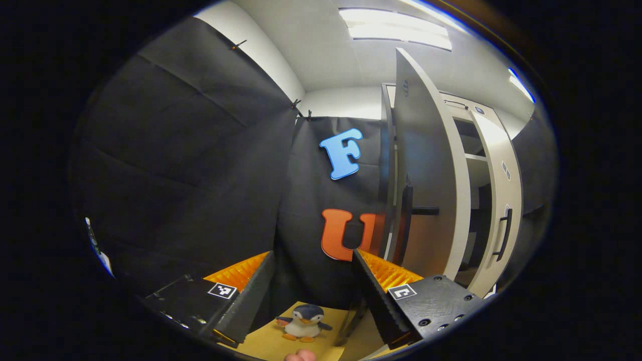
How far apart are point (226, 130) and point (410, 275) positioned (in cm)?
70.6

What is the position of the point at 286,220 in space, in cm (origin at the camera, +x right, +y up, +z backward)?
(-17.7, -22.9, -81.7)

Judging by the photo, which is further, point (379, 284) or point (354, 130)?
point (354, 130)

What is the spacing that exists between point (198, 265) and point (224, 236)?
191 millimetres

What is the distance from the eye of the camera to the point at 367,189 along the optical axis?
0.881 metres

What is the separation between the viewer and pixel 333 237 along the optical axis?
81.2cm

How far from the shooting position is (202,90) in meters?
0.364

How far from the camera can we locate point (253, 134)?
0.677 m

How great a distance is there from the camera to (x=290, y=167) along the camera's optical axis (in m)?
0.933

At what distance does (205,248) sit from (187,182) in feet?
0.926

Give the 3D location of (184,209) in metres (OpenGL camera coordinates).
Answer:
(-0.463, -0.105, -0.398)

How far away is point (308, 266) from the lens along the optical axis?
0.753 metres

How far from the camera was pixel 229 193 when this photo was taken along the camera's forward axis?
570 millimetres

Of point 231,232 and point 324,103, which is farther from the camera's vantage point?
point 324,103

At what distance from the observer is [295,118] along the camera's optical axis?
40.47 inches

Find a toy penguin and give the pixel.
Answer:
[304,322]

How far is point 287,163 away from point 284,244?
1.722 ft

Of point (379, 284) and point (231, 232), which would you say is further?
point (231, 232)
